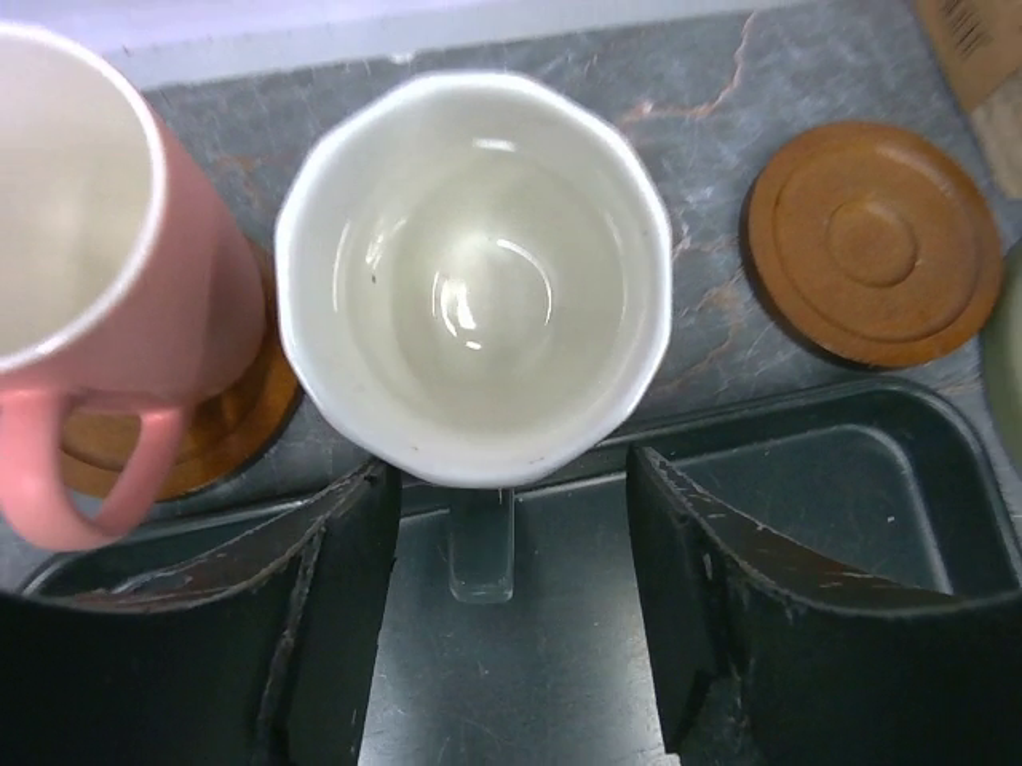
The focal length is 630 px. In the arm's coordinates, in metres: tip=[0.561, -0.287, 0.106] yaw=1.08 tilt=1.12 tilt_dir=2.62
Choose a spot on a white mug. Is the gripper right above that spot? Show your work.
White mug: at (471, 280)
Where the gripper would land: (511, 467)
Error right in the picture ≈ -0.011 m
Error up in the picture ≈ 0.045 m
Picture right, in the arm's axes = (cos(yaw), sin(yaw)) = (cos(1.08), sin(1.08)) = (0.471, 0.882)
Picture up, in the arm's axes = (-sin(yaw), cos(yaw)) = (-0.882, 0.471)
Move = error right × picture right + error up × picture up = -0.011 × (0.471, 0.882) + 0.045 × (-0.882, 0.471) = (-0.045, 0.011) m
Target = tip + move = (0.561, -0.287) + (-0.045, 0.011) = (0.516, -0.276) m
Length of the move = √((-0.045)² + 0.011²) = 0.046 m
Lined up (within 0.02 m)? 0.046 ≥ 0.02, so no
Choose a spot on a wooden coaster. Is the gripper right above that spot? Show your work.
Wooden coaster: at (224, 431)
Where the gripper would land: (511, 467)
Error right in the picture ≈ -0.099 m
Error up in the picture ≈ 0.023 m
Picture right, in the arm's axes = (cos(yaw), sin(yaw)) = (cos(1.08), sin(1.08)) = (0.471, 0.882)
Picture up, in the arm's axes = (-sin(yaw), cos(yaw)) = (-0.882, 0.471)
Move = error right × picture right + error up × picture up = -0.099 × (0.471, 0.882) + 0.023 × (-0.882, 0.471) = (-0.067, -0.076) m
Target = tip + move = (0.561, -0.287) + (-0.067, -0.076) = (0.494, -0.363) m
Length of the move = √((-0.067)² + (-0.076)²) = 0.101 m
Lined up (within 0.02 m)? 0.101 ≥ 0.02, so no
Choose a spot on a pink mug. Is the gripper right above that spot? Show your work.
Pink mug: at (80, 240)
Where the gripper would land: (511, 467)
Error right in the picture ≈ -0.141 m
Error up in the picture ≈ 0.081 m
Picture right, in the arm's axes = (cos(yaw), sin(yaw)) = (cos(1.08), sin(1.08)) = (0.471, 0.882)
Picture up, in the arm's axes = (-sin(yaw), cos(yaw)) = (-0.882, 0.471)
Move = error right × picture right + error up × picture up = -0.141 × (0.471, 0.882) + 0.081 × (-0.882, 0.471) = (-0.138, -0.086) m
Target = tip + move = (0.561, -0.287) + (-0.138, -0.086) = (0.423, -0.373) m
Length of the move = √((-0.138)² + (-0.086)²) = 0.163 m
Lined up (within 0.02 m)? 0.163 ≥ 0.02, so no
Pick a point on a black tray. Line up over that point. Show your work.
Black tray: at (895, 479)
Where the gripper would land: (511, 467)
Error right in the picture ≈ 0.157 m
Error up in the picture ≈ 0.008 m
Picture right, in the arm's axes = (cos(yaw), sin(yaw)) = (cos(1.08), sin(1.08)) = (0.471, 0.882)
Picture up, in the arm's axes = (-sin(yaw), cos(yaw)) = (-0.882, 0.471)
Move = error right × picture right + error up × picture up = 0.157 × (0.471, 0.882) + 0.008 × (-0.882, 0.471) = (0.067, 0.142) m
Target = tip + move = (0.561, -0.287) + (0.067, 0.142) = (0.628, -0.145) m
Length of the move = √(0.067² + 0.142²) = 0.157 m
Lined up before the move (within 0.02 m)? 0.157 ≥ 0.02, so no
